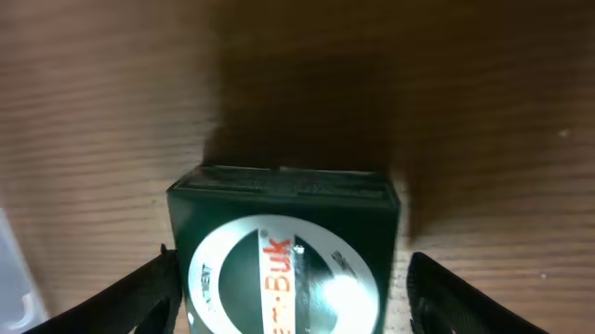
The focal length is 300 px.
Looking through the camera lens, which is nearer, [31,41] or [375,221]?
[375,221]

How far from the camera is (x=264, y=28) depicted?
0.086 m

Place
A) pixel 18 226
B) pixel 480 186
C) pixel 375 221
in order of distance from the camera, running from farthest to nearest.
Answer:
pixel 18 226 > pixel 480 186 > pixel 375 221

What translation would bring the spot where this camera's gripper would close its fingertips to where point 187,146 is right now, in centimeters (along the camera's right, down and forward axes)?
(-3.6, -4.1, 0.7)

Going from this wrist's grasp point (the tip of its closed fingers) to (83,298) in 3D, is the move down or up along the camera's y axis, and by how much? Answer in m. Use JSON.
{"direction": "down", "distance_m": 0.026}

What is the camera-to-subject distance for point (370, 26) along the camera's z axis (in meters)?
0.082

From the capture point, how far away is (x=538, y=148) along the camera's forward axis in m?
0.087

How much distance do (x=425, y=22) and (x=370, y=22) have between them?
0.014m

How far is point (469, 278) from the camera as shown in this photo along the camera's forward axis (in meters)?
0.106

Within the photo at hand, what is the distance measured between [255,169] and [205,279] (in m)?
0.036

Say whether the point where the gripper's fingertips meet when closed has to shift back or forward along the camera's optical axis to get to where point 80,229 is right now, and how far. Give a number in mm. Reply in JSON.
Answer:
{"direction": "forward", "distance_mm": 28}

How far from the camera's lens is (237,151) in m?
0.100

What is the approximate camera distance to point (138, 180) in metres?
0.110

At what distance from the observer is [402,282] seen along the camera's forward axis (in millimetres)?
110

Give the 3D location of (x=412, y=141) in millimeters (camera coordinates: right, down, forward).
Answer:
(36, -7, 91)

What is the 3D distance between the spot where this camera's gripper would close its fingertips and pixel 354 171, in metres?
0.038

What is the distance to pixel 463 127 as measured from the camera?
0.088m

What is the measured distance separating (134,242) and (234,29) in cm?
9.2

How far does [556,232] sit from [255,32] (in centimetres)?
11.3

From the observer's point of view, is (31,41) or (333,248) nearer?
(333,248)

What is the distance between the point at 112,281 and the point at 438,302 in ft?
0.423

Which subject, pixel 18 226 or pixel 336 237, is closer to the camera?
pixel 336 237

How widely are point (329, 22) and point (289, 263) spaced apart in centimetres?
6.6

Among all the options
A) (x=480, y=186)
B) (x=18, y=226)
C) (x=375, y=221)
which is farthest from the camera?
(x=18, y=226)

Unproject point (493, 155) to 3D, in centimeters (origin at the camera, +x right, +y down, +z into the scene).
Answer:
(5.9, -0.3, 8.9)

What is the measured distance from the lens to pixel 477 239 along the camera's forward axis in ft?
0.328

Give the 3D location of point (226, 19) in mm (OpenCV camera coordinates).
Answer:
(-20, -42, 86)
